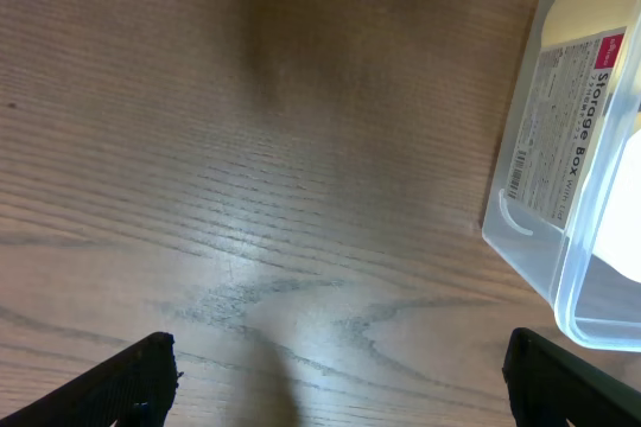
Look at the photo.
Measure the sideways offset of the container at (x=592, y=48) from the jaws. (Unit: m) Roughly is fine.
0.11 m right.
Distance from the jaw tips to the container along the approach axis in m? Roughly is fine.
0.10 m.
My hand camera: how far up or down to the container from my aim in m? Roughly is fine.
0.06 m up.
